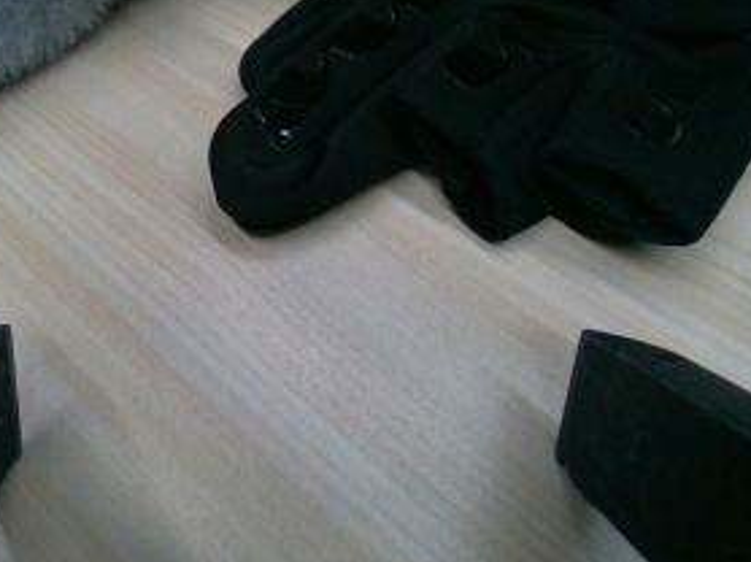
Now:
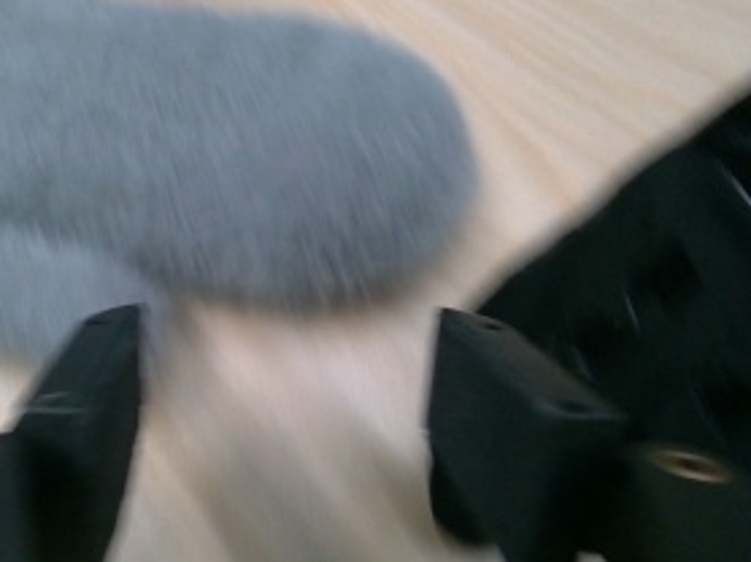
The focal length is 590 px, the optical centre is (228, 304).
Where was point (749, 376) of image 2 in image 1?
[494, 52]
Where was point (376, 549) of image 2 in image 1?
[172, 253]
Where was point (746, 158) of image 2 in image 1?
out of view
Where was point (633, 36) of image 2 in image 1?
out of view
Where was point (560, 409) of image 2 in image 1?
on the gripper
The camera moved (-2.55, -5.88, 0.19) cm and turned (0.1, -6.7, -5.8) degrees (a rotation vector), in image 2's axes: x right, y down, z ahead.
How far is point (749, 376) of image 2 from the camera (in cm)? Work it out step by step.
Match in image 1: (494, 52)
Lens distortion: small
Corrected for the turn = (494, 52) rotated by (-0.1, 6.7, 5.8) degrees = (608, 70)
Shift in y = 70 - 376 = -306 px
Pixels from centre = 70 - 304 = -234 px
Depth = (focal length · move down - pixels from centre · move ahead) / shift = (590 · (-5.88) - (-234) · 0.19) / (-306) = (-3469.2 - (-44.46)) / (-306) = -3424.74 / (-306) = 11.2 cm
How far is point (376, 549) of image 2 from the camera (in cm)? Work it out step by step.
Match in image 1: (172, 253)
Lens distortion: small
Corrected for the turn = (172, 253) rotated by (-0.1, 6.7, 5.8) degrees = (246, 252)
Shift in y = 252 - 549 = -297 px
Pixels from centre = 252 - 304 = -52 px
Depth = (focal length · move down - pixels from centre · move ahead) / shift = (590 · (-5.88) - (-52) · 0.19) / (-297) = (-3469.2 - (-9.88)) / (-297) = -3459.32 / (-297) = 11.6 cm
